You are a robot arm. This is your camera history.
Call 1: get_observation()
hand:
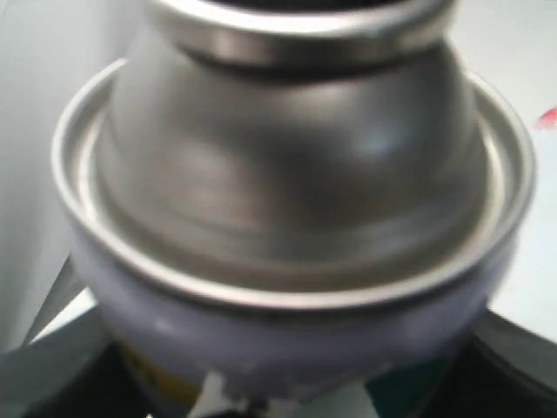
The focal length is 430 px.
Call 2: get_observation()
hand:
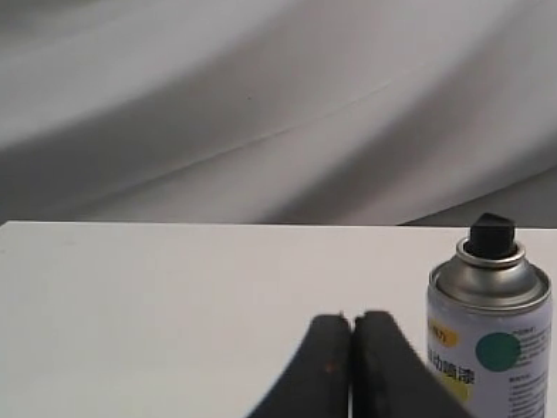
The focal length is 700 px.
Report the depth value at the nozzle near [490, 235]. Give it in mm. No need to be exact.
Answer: 301 millimeters or so.
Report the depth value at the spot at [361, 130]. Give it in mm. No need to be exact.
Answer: Roughly 916 millimeters.
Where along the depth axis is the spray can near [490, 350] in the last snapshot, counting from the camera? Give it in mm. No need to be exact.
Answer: About 286 millimeters.
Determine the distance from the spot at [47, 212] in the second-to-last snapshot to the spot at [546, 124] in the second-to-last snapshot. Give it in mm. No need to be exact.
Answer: It comes to 692 millimeters.
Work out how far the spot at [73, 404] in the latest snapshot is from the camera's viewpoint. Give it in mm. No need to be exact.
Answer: Depth: 484 millimeters.
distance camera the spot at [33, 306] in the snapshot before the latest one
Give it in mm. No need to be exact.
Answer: Estimated at 759 millimeters.
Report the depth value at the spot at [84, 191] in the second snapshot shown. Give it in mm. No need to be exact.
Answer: Maybe 1029 millimeters.
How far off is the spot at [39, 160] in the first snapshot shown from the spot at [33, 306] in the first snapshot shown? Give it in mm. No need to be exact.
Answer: roughly 278 millimeters
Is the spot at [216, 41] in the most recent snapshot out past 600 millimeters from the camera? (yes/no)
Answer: Yes.
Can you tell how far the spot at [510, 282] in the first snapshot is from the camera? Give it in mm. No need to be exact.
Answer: Its depth is about 312 millimeters.
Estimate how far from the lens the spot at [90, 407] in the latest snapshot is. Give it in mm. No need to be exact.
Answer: It's about 480 millimeters away.
